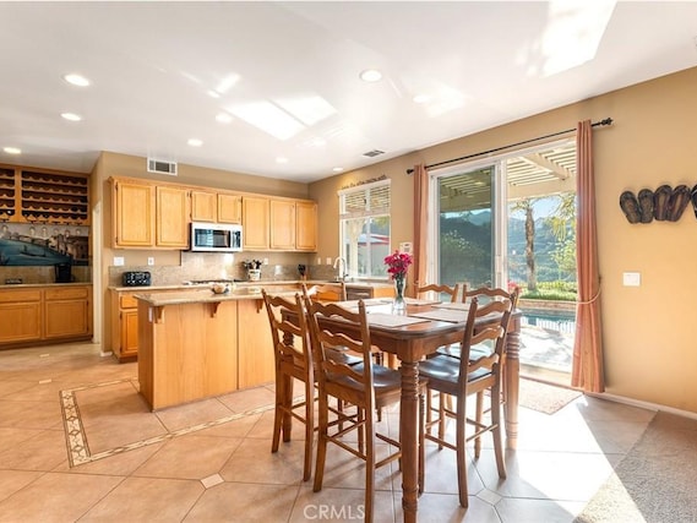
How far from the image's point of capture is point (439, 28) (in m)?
2.24

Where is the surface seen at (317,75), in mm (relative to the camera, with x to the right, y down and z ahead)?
(-242, -1463, 2799)

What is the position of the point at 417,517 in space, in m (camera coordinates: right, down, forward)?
(0.32, 1.21, 1.69)

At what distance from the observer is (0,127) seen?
3.79 metres

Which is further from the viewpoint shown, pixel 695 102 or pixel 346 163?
pixel 346 163

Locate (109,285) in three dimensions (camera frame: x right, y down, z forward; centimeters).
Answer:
(-318, 33, 470)

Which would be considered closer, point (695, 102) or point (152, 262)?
point (695, 102)

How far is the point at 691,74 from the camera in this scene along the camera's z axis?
2.76 m

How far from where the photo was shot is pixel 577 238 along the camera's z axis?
3.29m

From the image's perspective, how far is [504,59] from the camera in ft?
8.52

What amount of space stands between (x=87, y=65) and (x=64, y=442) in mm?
2697

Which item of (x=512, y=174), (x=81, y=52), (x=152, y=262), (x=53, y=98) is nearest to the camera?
(x=81, y=52)

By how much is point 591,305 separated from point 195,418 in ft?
11.4

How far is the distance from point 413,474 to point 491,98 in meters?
3.09

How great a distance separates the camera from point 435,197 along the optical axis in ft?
15.4

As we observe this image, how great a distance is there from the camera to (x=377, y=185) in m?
5.38

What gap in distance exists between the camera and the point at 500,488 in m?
1.96

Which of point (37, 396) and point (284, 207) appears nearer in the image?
point (37, 396)

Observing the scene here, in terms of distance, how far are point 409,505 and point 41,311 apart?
5828 mm

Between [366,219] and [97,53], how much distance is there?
3847 mm

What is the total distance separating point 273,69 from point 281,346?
2.05m

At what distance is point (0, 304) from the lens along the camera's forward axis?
4757mm

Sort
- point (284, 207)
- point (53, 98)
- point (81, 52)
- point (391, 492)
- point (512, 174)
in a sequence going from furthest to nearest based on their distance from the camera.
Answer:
point (284, 207), point (512, 174), point (53, 98), point (81, 52), point (391, 492)
